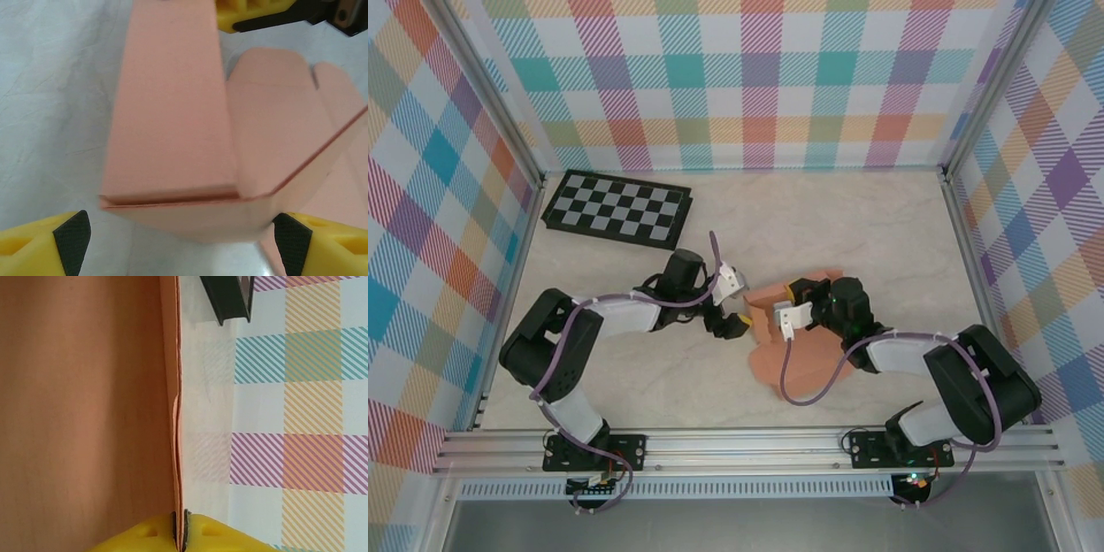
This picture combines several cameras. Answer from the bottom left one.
- pixel (x=282, y=452) observed depth: 0.524 m.
- pixel (x=195, y=397) observed depth: 0.376 m.
- pixel (x=312, y=305) observed depth: 0.552 m.
- pixel (x=343, y=425) observed depth: 0.498 m.
